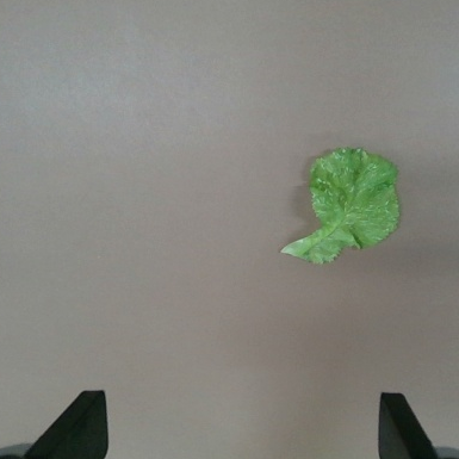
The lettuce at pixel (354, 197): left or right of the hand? right
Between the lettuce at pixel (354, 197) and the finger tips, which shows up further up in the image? the lettuce at pixel (354, 197)
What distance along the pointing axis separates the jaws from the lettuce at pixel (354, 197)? 41.4 centimetres
